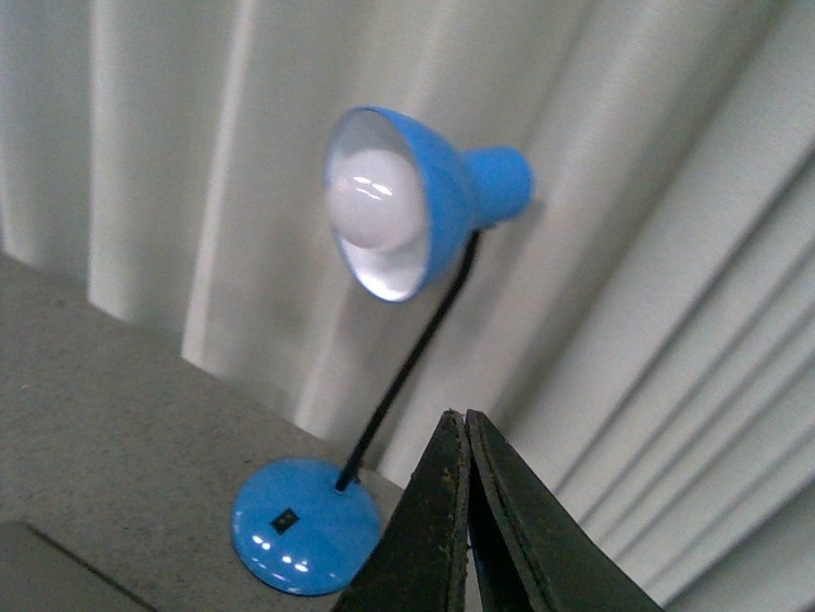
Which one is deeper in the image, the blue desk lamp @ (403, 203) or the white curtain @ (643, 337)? white curtain
